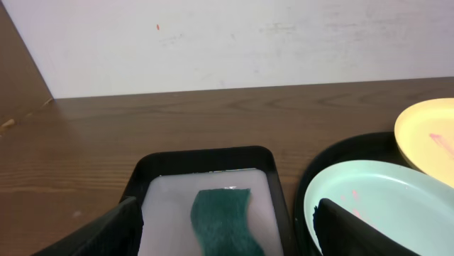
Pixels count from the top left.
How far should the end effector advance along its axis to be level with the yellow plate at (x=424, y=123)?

around 25.3 cm

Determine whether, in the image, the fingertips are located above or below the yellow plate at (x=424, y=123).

below

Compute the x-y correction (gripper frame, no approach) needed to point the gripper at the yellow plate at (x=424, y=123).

30.5 cm right, 7.7 cm down

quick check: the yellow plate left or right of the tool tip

right

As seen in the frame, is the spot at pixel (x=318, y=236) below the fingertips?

yes

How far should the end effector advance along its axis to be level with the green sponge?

around 12.4 cm

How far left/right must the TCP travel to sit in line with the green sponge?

0.9 cm left

